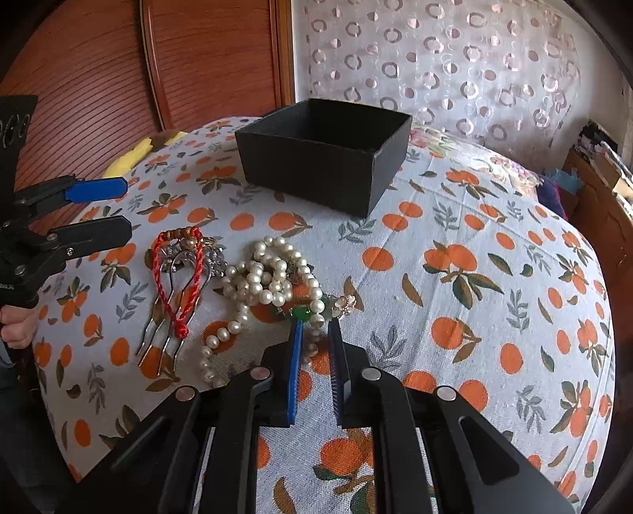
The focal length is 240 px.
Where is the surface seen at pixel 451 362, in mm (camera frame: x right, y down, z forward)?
(76, 53, 113)

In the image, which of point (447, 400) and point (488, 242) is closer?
point (447, 400)

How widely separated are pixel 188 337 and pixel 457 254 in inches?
7.57

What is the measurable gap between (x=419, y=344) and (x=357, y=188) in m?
0.11

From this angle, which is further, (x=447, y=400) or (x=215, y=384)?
(x=215, y=384)

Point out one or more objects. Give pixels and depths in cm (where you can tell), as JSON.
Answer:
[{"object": "red cord bracelet", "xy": [180, 276]}, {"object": "black open box", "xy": [323, 152], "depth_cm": 15.5}, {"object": "silver hair comb", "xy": [163, 347], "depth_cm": 12.2}, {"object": "wooden wardrobe", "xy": [158, 58]}, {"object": "pearl necklace", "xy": [268, 276]}]

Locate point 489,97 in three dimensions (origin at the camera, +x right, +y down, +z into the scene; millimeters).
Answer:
(1304, -1268, 1121)

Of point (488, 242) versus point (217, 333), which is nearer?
point (217, 333)

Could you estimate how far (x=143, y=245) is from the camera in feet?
0.59

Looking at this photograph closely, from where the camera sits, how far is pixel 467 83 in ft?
3.79

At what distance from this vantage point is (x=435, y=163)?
24.5 centimetres

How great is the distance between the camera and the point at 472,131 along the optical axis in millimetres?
1416

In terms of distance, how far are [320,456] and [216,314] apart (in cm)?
9.9

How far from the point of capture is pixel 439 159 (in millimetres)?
253

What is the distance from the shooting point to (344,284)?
5.87 inches

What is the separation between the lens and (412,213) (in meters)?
0.19

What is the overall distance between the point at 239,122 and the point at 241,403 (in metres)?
0.44

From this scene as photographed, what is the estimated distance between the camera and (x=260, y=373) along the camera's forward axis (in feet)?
0.25
